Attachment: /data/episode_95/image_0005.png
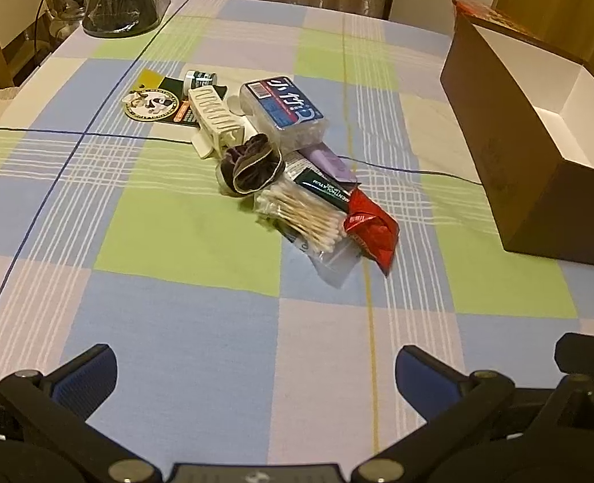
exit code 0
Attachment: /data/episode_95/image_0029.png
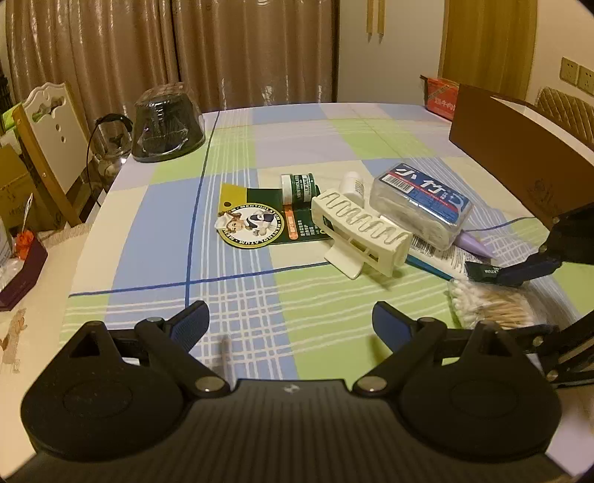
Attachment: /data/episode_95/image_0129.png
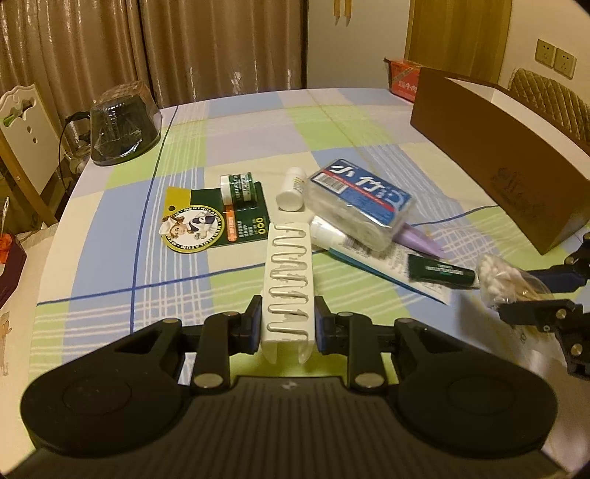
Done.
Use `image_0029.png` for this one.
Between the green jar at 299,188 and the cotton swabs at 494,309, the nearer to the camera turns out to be the cotton swabs.
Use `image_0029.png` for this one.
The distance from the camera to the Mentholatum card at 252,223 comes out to 261 mm.
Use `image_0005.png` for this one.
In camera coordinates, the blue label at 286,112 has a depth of 372 mm.
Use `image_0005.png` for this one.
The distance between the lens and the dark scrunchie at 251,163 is 333 mm.
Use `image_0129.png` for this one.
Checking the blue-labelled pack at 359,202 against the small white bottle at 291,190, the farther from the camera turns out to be the small white bottle.
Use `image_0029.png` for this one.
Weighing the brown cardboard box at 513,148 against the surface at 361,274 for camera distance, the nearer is the surface at 361,274.
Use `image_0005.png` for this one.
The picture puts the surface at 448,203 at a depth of 411 mm.
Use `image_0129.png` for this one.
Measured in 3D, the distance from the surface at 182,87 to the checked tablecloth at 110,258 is 1281 mm.
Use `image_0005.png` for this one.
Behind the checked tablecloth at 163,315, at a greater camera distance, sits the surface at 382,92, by 247 mm.
